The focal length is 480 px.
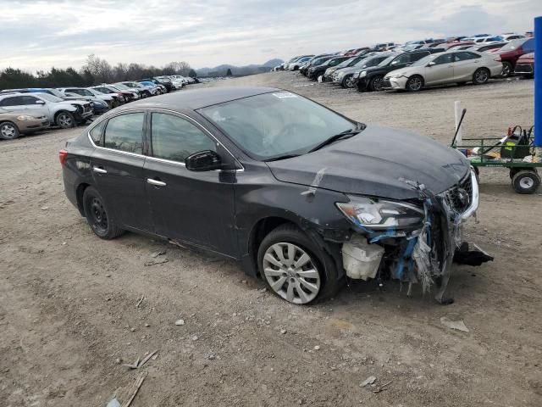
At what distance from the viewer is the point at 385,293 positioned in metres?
4.01

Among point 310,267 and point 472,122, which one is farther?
point 472,122

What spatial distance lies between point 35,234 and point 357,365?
5103 mm

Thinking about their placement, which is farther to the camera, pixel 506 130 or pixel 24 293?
pixel 506 130

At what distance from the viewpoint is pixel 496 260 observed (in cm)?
438

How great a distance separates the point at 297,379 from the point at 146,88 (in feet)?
123

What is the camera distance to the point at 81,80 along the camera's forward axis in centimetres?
6141

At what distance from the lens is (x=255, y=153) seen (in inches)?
161

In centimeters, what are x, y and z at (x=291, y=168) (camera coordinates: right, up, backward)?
(17, 28, -380)

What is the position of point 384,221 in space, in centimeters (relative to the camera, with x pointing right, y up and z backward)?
(80, -13, -336)

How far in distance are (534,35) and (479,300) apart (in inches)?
169

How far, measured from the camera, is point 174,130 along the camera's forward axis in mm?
4598

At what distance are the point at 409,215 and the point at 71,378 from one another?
2.67 m

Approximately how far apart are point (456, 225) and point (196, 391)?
2.23 metres

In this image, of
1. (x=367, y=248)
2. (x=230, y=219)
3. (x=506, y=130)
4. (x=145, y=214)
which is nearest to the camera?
(x=367, y=248)

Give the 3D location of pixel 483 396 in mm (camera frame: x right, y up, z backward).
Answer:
(1241, -1127, -2779)

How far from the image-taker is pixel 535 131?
20.8 feet

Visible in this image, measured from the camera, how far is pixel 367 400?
2.87 meters

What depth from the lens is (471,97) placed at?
16.1m

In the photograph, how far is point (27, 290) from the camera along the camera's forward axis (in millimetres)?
4863

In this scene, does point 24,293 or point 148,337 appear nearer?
point 148,337

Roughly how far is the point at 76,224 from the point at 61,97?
1941 cm

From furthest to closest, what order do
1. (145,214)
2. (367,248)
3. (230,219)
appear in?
(145,214)
(230,219)
(367,248)
